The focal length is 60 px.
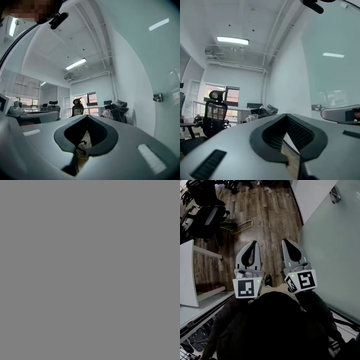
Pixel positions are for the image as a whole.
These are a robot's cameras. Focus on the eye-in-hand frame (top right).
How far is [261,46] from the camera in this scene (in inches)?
109.63

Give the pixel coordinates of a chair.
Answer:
(216, 110)

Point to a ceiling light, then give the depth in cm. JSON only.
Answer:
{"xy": [233, 40], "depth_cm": 178.5}

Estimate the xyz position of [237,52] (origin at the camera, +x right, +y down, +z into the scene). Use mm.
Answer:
(-1978, -2108, 3330)

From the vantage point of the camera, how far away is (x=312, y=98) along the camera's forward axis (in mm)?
695

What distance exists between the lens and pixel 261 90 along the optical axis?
365.1cm

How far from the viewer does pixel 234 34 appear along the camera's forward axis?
2.23 m

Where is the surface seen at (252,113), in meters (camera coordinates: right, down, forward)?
(-0.467, 0.610, 1.692)

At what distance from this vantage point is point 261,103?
140.16 inches

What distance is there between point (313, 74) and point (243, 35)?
3.25 metres

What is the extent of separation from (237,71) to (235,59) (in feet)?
2.61

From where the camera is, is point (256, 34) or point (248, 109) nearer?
point (256, 34)

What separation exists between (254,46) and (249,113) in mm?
3326

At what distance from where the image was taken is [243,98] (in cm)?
341.4

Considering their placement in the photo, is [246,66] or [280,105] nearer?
[280,105]

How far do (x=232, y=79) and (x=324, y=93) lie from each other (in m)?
4.01

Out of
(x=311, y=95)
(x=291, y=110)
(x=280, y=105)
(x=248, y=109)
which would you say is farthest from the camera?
(x=248, y=109)

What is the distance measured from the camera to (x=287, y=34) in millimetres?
1897

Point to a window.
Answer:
[231, 95]

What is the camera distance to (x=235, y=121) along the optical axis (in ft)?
10.48
